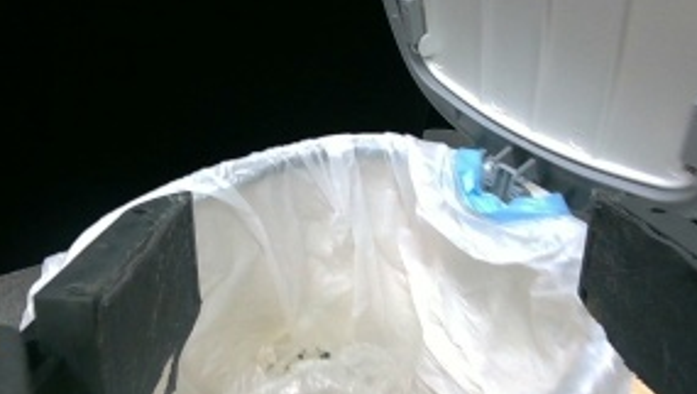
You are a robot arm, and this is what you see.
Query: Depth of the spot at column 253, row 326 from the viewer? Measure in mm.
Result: 324 millimeters or so.
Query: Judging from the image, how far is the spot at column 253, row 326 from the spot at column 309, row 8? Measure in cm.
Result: Straight line: 96.5 centimeters.
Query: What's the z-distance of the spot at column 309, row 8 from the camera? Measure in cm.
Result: Around 115.4 centimeters.
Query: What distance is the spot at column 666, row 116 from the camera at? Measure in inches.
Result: The camera is 7.4 inches from the spot at column 666, row 116.
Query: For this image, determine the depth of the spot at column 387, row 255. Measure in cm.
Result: Around 32.9 centimeters.
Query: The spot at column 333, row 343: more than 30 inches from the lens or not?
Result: no
